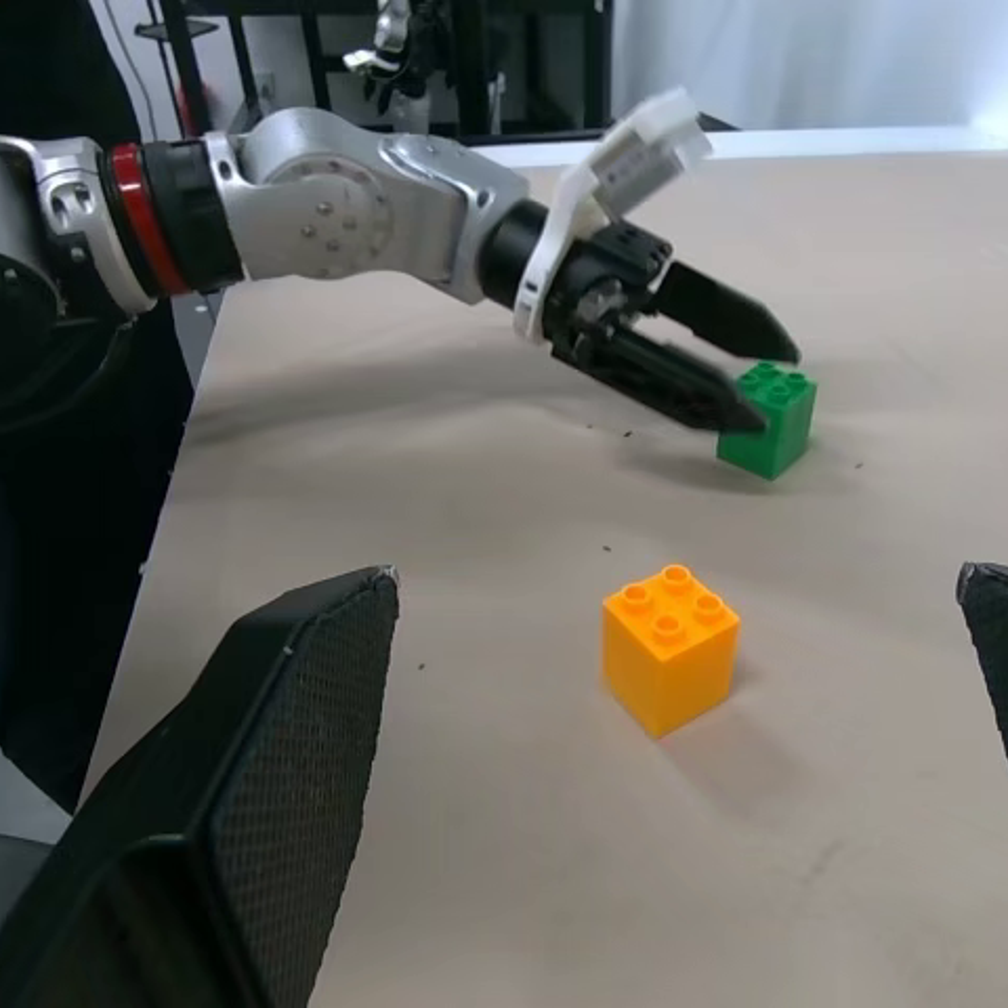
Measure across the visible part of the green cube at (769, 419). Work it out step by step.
Actual span ≈ 5.1 cm
Opposite edges: (753, 474), (785, 367)
Span in the image = √((785 - 753)² + (474 - 367)²) = 112 px
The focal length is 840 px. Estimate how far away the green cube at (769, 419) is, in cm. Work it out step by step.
Distance = focal length · actual span / span in the image = 840 · 5.1 / 112 = 38.2 cm
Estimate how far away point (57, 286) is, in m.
0.31
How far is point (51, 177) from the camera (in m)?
0.30
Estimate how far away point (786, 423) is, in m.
0.36
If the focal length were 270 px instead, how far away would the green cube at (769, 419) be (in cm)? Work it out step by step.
Distance = focal length · actual span / span in the image = 270 · 5.1 / 112 = 12.3 cm
